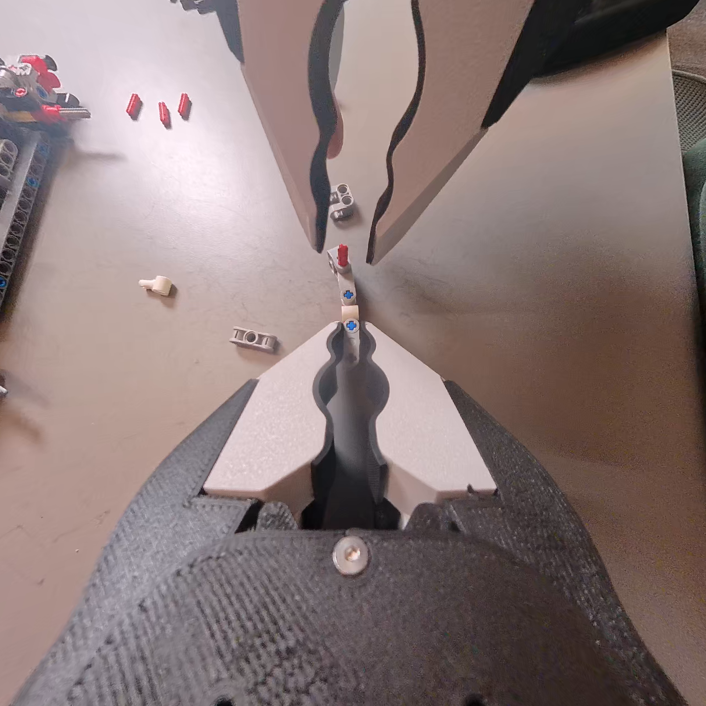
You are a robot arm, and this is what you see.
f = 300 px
- lens-to-pixel (284, 99) distance (centimetres): 9
- pixel (354, 494) camera distance (centimetres): 14
- more remote of pixel (83, 138) and pixel (309, 15): pixel (83, 138)
- d(pixel (58, 317), pixel (354, 494)) (centimetres): 18
- sensor-to-pixel (58, 317) distance (centimetres): 16
- camera depth of pixel (650, 235) (centimetres): 17
- camera range to pixel (19, 83) (centimetres): 17
